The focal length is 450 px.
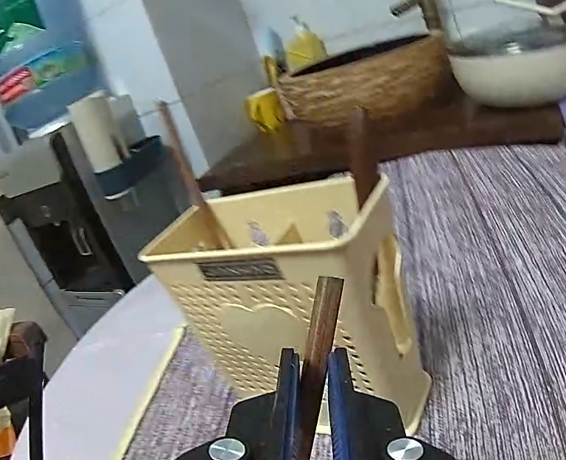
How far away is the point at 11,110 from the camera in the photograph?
37.50 inches

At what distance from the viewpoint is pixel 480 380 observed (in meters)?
0.275

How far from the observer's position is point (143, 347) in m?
0.472

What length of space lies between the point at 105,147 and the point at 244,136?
16.43 inches

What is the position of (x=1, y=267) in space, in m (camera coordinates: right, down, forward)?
(-0.771, 0.097, 1.068)

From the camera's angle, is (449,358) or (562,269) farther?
(562,269)

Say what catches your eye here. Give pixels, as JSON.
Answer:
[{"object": "brown wooden chopstick", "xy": [320, 322]}]

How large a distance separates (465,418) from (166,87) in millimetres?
991

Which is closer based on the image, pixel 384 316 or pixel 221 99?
pixel 384 316

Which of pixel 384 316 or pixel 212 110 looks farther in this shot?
pixel 212 110

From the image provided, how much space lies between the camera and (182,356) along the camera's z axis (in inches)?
17.10

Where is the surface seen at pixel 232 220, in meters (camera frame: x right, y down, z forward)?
(-0.034, -0.006, 0.308)

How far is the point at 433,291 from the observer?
38.0 cm

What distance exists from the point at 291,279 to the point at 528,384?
0.580 ft

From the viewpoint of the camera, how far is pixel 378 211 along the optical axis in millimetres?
219

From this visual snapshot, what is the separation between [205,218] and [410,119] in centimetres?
65.1

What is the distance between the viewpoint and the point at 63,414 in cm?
41.1

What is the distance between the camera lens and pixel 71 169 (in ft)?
3.062
